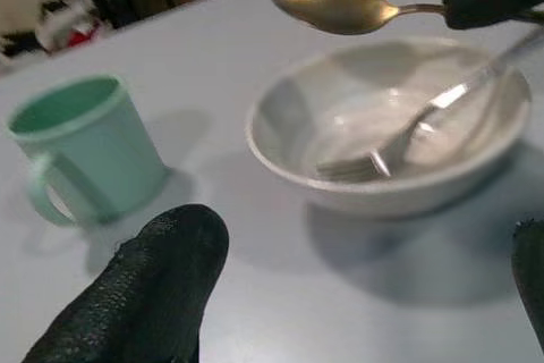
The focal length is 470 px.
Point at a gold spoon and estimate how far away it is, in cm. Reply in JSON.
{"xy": [339, 6], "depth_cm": 25.0}
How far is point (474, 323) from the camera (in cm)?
22.1
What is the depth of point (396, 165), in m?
0.295
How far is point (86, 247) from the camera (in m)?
0.312
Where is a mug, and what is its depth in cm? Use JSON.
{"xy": [82, 135], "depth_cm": 28.5}
